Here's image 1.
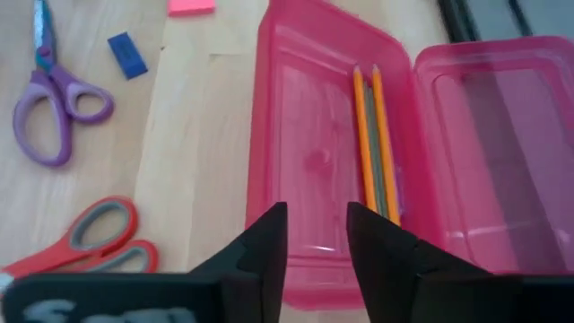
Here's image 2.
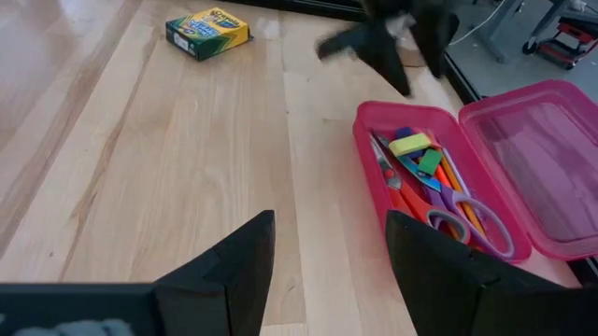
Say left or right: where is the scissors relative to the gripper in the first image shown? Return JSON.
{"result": "left"}

